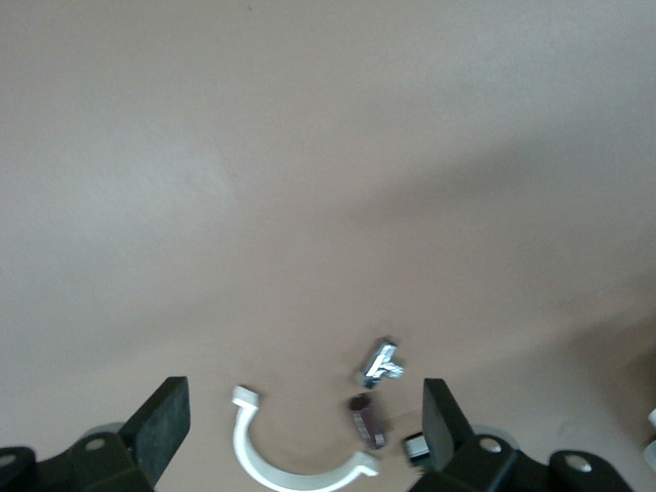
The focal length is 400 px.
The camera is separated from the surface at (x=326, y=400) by 48.0 cm.
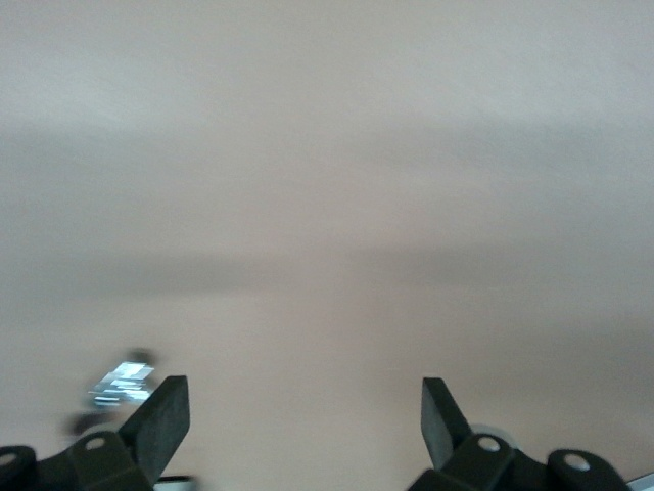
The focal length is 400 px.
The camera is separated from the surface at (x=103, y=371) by 33.6 cm.
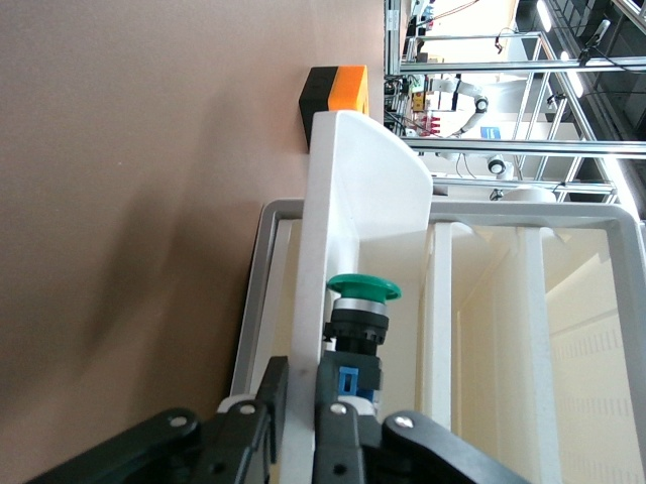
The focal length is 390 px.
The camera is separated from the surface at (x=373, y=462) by 10.8 cm.
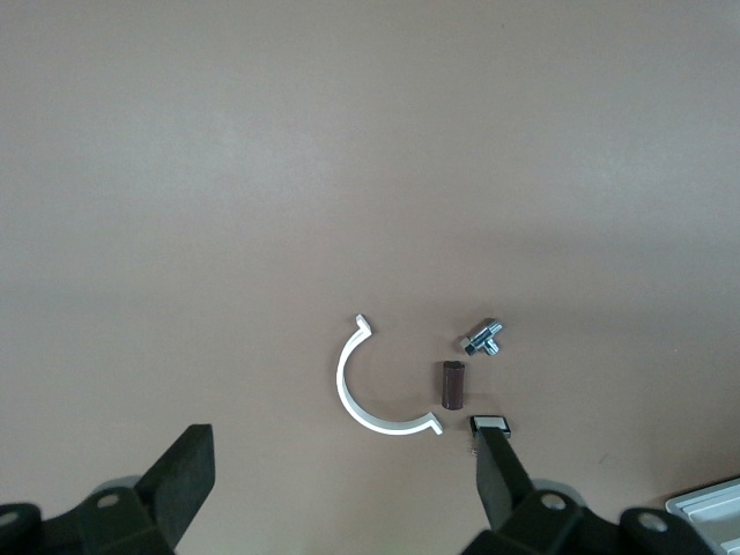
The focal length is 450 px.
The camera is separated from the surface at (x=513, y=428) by 63.8 cm.
